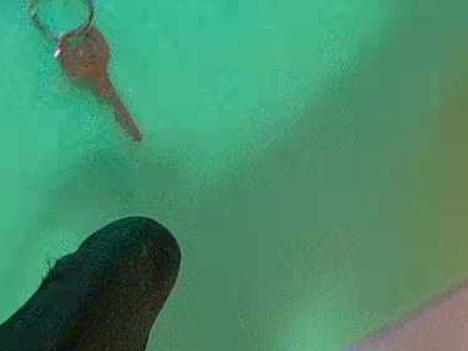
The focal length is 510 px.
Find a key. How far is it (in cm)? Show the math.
Location: (84, 53)
Edges: (71, 32), (134, 140)
Size in pixels = √((134 - 71)² + (140 - 32)²) = 125 px
True size ≈ 5.0 cm
Depth = focal length × true size / size in pixels = 510 × 5.0 / 125 = 20.4 cm
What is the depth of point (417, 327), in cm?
41.8
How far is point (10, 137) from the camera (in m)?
0.20
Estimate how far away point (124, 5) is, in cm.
19.6
